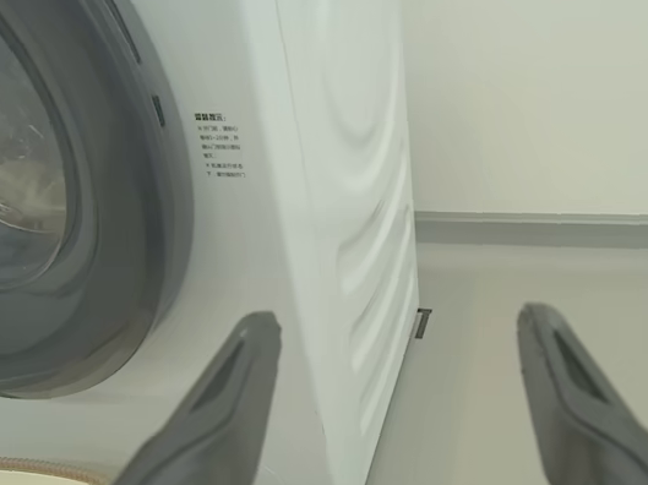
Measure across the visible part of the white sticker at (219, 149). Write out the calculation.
Physical size ≈ 4.5 cm
Edge pixels: (216, 113), (223, 178)
Apparent size = √((223 − 216)² + (178 − 113)²) = 65 px
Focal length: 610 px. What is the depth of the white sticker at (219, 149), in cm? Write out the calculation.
Distance = focal length × physical size ÷ apparent size = 610 × 4.5 ÷ 65 = 42.2 cm
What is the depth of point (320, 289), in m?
0.521
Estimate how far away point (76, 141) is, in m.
0.416
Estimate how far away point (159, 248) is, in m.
0.434
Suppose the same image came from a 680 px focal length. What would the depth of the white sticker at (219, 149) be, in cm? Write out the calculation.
Distance = focal length × physical size ÷ apparent size = 680 × 4.5 ÷ 65 = 47.1 cm
